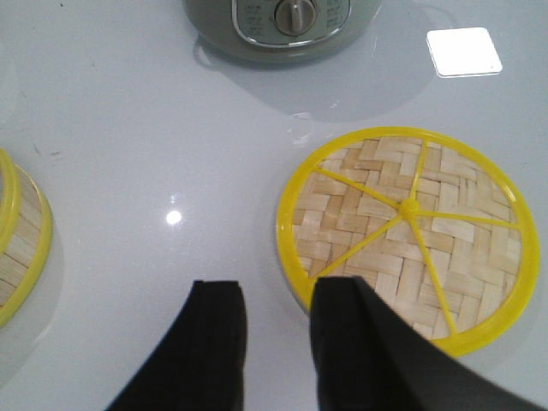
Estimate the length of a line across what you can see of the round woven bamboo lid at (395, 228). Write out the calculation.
True size: about 21.8 cm
Opposite edges: (284, 193), (536, 272)
Size in the image = sqrt((536 - 284)^2 + (272 - 193)^2) = 264 px
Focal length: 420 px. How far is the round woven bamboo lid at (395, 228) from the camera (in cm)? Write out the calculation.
Depth = focal length * true size / size in the image = 420 * 21.8 / 264 = 34.7 cm
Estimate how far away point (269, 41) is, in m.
0.444
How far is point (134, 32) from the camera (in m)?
0.555
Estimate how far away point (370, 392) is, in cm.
7.5
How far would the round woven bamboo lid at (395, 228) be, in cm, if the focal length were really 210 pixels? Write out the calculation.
Depth = focal length * true size / size in the image = 210 * 21.8 / 264 = 17.3 cm
